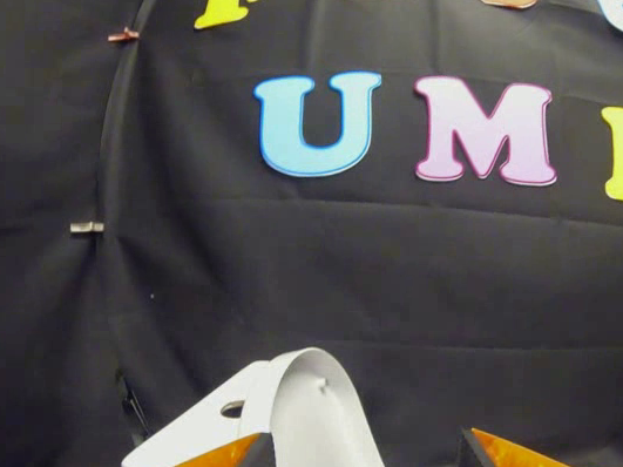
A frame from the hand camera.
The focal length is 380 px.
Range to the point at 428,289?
865 mm.
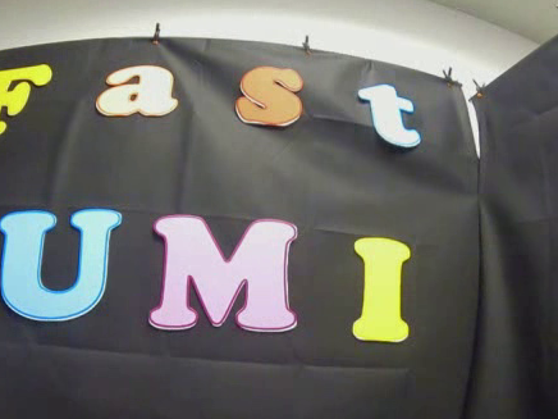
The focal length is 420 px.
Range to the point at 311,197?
1116 mm.
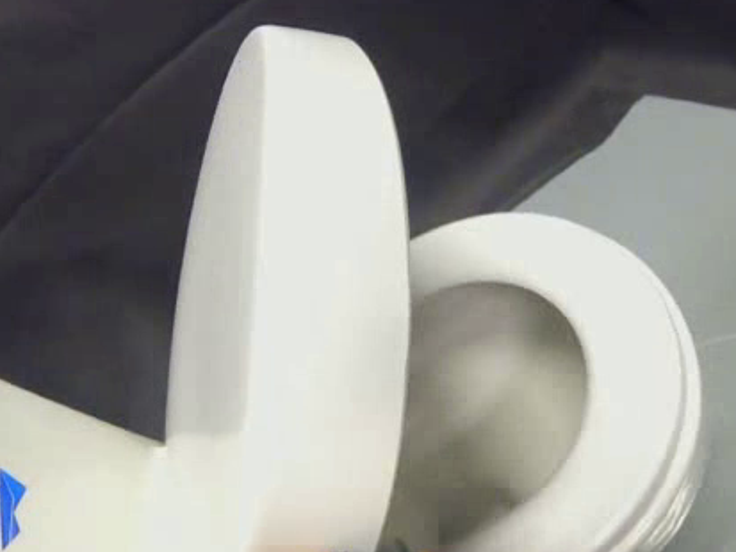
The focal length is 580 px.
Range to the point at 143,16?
625 mm.
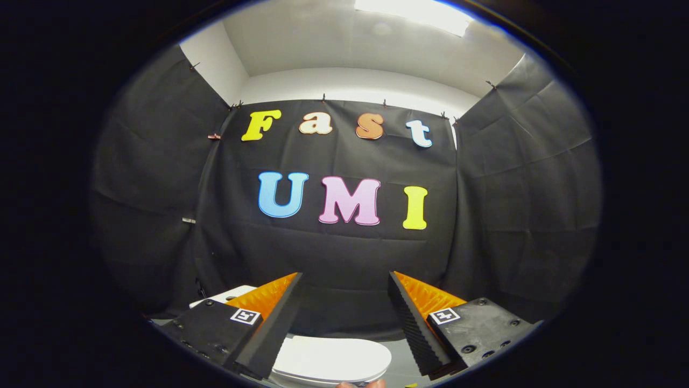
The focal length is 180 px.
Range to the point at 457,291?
801 mm.
